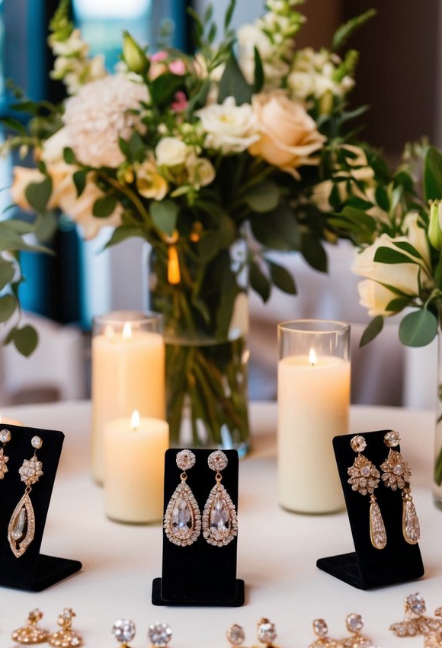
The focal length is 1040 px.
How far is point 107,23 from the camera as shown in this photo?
14.6ft

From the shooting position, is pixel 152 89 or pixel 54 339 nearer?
pixel 152 89

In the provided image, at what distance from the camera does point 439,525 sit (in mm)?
1245

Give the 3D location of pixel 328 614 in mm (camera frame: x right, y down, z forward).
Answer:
(103, 280, 1000)

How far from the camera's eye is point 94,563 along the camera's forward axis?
1127 millimetres

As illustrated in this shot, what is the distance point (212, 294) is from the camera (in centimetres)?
146

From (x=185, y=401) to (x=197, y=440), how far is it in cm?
6

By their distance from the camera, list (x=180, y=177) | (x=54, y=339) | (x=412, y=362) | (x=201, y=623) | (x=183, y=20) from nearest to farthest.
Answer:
(x=201, y=623)
(x=180, y=177)
(x=412, y=362)
(x=54, y=339)
(x=183, y=20)

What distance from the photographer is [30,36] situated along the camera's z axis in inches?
166

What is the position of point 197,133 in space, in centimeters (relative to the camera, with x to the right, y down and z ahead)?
(-3, -24, 132)

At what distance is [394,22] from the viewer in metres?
4.90

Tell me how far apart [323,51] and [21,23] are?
2945 millimetres

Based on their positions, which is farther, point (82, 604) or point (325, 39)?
point (325, 39)

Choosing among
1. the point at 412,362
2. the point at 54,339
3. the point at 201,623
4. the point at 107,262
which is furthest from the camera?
the point at 107,262

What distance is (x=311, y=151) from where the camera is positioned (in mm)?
1365

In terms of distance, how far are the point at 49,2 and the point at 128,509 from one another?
11.0 feet

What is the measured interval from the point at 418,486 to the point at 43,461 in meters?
0.57

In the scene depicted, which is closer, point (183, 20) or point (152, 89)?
point (152, 89)

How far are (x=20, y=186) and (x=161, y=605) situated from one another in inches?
30.9

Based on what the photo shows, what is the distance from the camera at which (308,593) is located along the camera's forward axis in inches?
41.3

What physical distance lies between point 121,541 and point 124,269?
2677 millimetres

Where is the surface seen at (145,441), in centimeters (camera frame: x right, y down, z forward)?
(-9, 14, 122)

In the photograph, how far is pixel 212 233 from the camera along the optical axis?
55.0 inches
